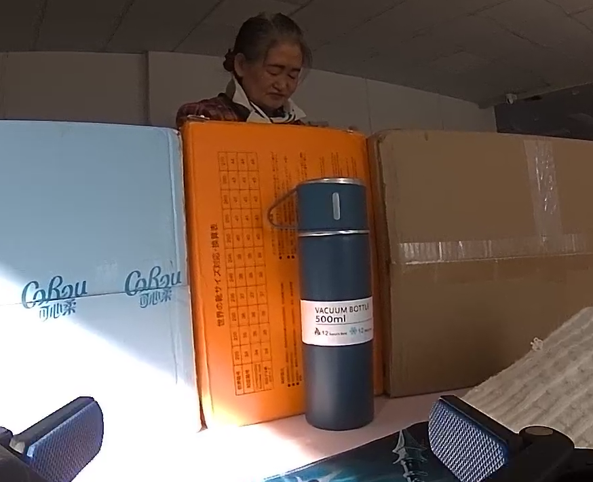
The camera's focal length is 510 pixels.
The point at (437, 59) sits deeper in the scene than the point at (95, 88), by 691 mm.
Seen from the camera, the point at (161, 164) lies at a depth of 420 mm.
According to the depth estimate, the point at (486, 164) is 524 mm from the camera.
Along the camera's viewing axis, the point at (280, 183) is 481 mm out.
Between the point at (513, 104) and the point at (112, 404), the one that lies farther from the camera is the point at (513, 104).
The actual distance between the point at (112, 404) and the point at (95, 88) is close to 3809 mm.
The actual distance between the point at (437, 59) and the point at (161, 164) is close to 4460 mm.
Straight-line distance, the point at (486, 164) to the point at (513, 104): 5613 mm.
